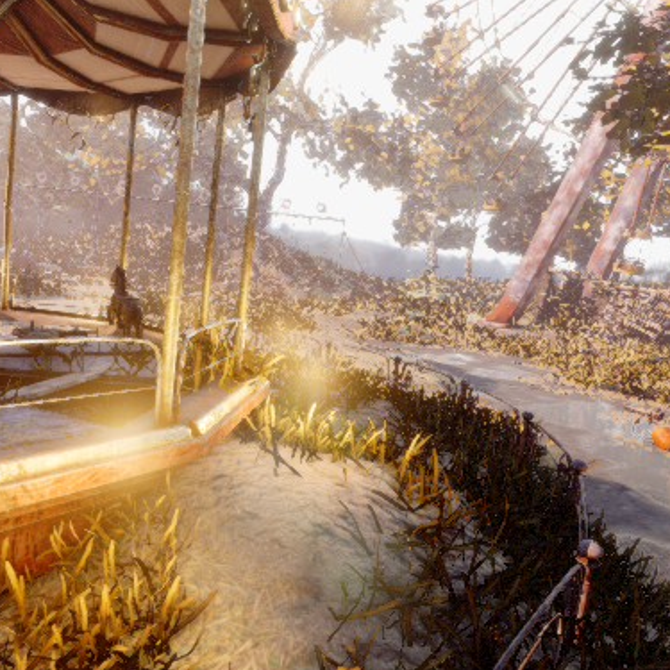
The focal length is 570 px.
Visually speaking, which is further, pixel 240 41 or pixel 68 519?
pixel 240 41

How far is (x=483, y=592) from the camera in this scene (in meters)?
3.59

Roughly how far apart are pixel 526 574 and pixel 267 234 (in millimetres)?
53850

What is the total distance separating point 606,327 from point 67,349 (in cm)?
3106

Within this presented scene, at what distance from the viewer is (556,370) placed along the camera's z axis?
73.3ft

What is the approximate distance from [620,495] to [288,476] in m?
6.81

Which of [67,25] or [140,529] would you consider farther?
[67,25]

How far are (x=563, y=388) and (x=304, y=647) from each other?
17012 millimetres

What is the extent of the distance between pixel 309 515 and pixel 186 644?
4.00 feet

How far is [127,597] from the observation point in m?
3.50

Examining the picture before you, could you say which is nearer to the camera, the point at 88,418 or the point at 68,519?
the point at 68,519

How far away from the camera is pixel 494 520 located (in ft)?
16.9

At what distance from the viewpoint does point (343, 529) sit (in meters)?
3.90

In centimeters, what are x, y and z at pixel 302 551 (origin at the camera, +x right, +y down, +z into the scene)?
(-22, 146, 389)

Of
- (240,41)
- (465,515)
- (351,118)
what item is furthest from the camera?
(351,118)

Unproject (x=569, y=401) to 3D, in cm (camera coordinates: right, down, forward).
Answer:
(669, 188, 1656)

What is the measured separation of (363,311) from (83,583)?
2943 centimetres

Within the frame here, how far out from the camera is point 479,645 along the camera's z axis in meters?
3.22

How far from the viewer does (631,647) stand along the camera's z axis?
3.89 m

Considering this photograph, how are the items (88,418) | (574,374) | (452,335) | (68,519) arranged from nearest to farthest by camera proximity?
(68,519)
(88,418)
(574,374)
(452,335)

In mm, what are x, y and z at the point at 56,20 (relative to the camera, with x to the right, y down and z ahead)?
(-3027, -3415, 6080)

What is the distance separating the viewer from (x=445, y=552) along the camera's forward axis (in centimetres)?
414

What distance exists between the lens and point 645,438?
1314 centimetres
